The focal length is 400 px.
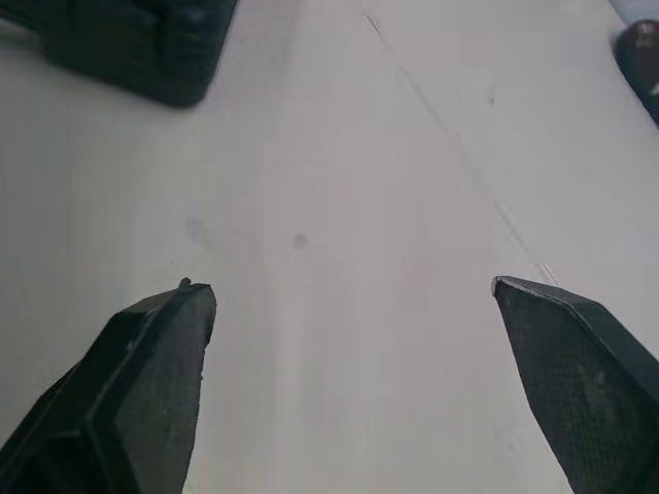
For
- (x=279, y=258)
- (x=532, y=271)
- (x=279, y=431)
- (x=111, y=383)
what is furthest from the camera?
(x=532, y=271)

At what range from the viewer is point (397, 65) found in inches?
11.47

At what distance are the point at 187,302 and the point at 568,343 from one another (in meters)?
0.073

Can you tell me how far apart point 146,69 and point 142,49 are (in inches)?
0.40

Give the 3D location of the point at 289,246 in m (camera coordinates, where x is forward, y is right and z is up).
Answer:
(0.199, -0.019, 0.001)

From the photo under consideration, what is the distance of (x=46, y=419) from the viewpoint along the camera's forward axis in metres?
0.056

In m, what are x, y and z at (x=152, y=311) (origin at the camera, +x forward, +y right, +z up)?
(0.074, -0.033, -0.012)

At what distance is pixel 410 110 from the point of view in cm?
27.9

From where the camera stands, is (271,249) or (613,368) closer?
(613,368)

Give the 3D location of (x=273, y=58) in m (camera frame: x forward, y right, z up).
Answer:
(0.240, -0.033, 0.115)

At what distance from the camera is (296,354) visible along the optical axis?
17.8 cm

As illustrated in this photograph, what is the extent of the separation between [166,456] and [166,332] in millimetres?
20

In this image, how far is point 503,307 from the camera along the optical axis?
0.321 feet

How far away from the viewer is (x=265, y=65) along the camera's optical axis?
23.5 centimetres

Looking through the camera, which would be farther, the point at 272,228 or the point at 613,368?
the point at 272,228

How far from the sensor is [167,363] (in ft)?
0.227

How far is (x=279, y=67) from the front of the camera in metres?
0.240

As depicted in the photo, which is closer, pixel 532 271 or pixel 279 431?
pixel 279 431

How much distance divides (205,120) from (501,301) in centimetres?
16.9

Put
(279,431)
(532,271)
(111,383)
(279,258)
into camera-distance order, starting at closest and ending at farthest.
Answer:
(111,383), (279,431), (279,258), (532,271)

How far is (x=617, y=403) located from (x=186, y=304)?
7.7 cm

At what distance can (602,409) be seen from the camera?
62mm

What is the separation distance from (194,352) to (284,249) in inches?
4.50
